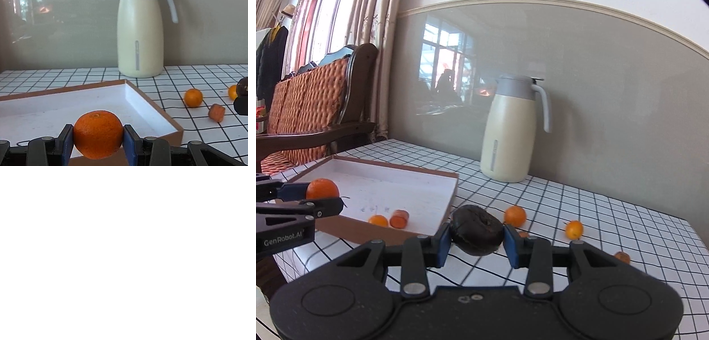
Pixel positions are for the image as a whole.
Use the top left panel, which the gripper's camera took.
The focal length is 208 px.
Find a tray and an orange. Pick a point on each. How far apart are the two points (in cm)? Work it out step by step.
Tray: pixel (154, 109), depth ≈ 32.1 cm
Orange: pixel (98, 134), depth ≈ 12.9 cm
Gap in the image plane ≈ 9.0 cm
Depth gap = 32.1 − 12.9 = 19.2 cm
Total distance = √(gap in the image plane² + depth gap²) = √(9.0² + 19.2²) = 21.2 cm
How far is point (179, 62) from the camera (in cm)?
67.5
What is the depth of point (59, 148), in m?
0.102
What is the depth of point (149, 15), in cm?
51.5
